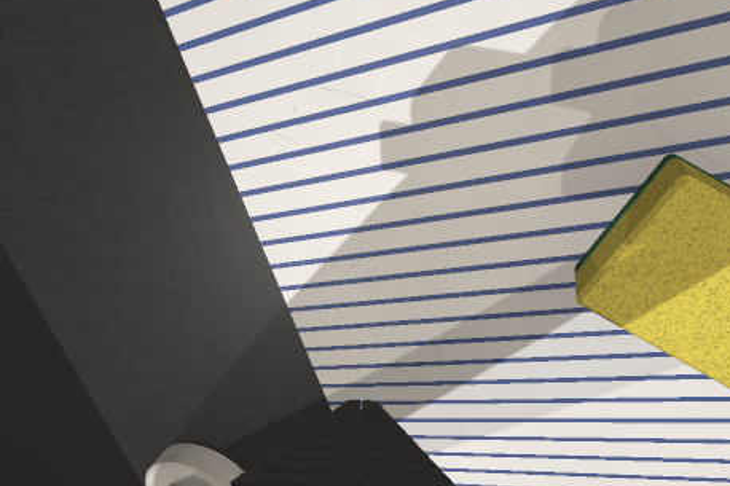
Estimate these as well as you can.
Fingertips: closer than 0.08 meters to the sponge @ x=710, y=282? Nope
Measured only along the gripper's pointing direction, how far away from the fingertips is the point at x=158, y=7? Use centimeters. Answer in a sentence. The forward offset of the point at x=158, y=7 from the gripper's fingertips along the gripper's axis is 12.1 centimeters.
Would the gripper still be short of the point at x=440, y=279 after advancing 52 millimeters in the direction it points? Yep
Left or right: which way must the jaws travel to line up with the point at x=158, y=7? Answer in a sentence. For alignment with the point at x=158, y=7, the direction of travel is left.
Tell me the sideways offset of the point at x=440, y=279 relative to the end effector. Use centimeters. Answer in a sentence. To be in line with the point at x=440, y=279, the fingertips should slide 3.1 centimeters right.
